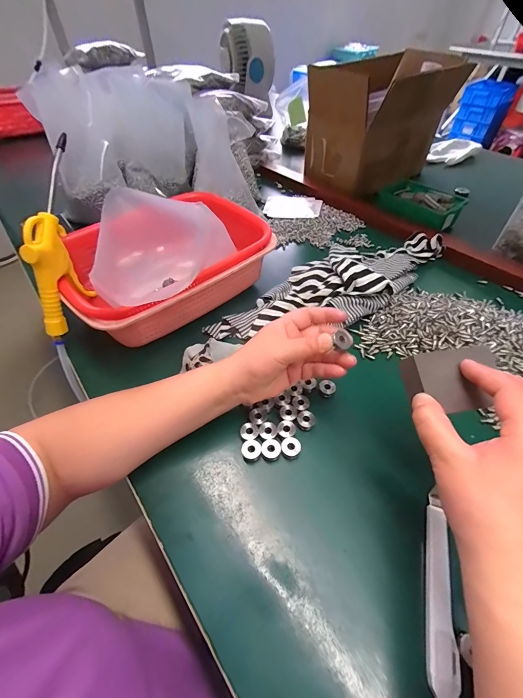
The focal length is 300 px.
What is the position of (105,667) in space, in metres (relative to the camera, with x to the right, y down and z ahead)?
(-0.107, 0.219, 0.209)

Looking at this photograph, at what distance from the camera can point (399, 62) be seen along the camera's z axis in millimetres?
724

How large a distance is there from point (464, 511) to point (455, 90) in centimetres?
84.1

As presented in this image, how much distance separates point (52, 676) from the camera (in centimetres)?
18.5

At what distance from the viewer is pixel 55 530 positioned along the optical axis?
0.496 m

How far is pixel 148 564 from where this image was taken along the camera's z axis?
44.4 centimetres

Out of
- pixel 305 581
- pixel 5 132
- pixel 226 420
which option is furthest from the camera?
pixel 5 132

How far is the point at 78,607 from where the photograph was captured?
0.797 feet

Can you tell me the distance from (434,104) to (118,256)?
0.714 metres

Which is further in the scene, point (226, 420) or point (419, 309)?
point (419, 309)

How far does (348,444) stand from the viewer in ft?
1.166

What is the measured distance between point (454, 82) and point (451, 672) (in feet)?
2.989

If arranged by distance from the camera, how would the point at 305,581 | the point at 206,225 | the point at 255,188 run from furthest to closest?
1. the point at 255,188
2. the point at 206,225
3. the point at 305,581

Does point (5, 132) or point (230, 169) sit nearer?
point (230, 169)

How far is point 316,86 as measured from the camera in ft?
2.046

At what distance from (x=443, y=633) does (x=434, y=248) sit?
1.692 ft

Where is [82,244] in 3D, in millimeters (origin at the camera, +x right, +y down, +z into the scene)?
(-265, -155, 451)

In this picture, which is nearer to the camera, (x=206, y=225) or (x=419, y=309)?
(x=206, y=225)

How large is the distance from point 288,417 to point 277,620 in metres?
0.170

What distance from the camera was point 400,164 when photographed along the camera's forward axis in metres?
0.718

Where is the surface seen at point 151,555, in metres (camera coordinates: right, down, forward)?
(-0.164, 0.306, 0.452)

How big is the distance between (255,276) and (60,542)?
532mm

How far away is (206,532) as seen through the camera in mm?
274
